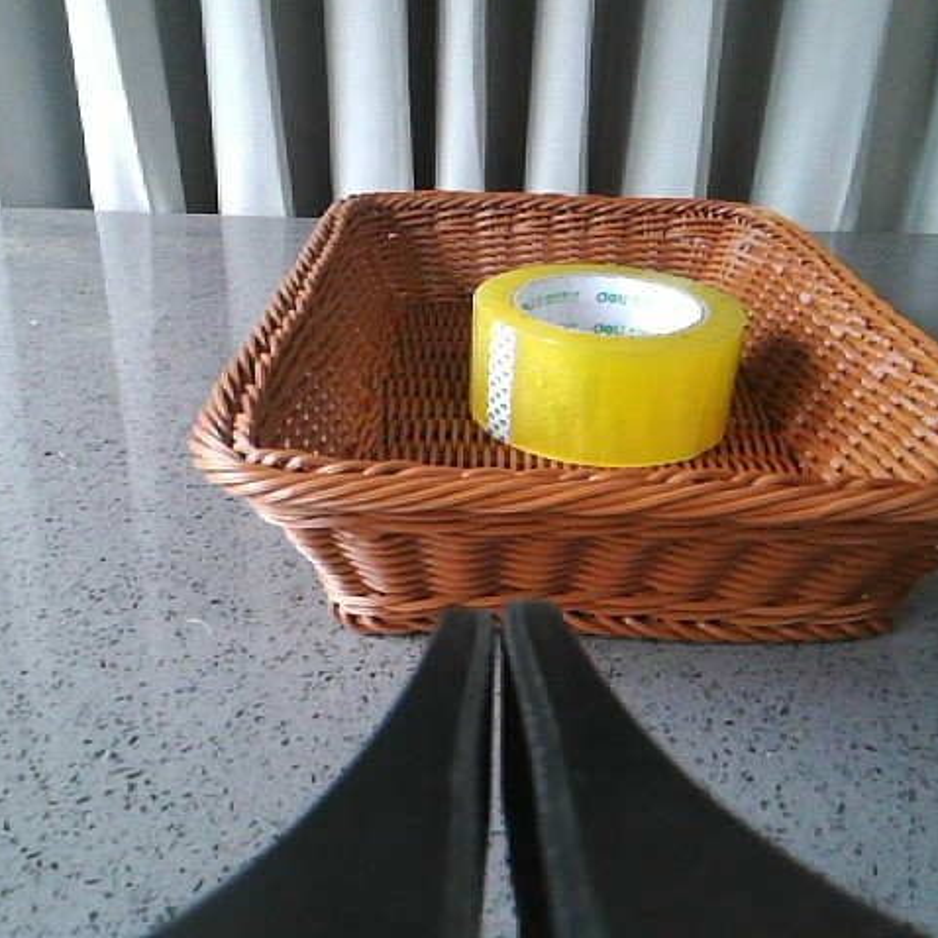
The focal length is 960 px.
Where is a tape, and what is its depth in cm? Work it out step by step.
Pixel: (605, 364)
Opposite edges: (474, 343), (733, 386)
Span in pixels = sqrt((733 - 474)**2 + (386 - 343)**2) = 263 px
True span ~ 10.4 cm
Depth = focal length * true span / span in pixels = 960 * 10.4 / 263 = 38.0 cm
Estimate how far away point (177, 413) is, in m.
0.425
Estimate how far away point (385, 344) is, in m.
0.465
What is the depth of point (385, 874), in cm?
6.4
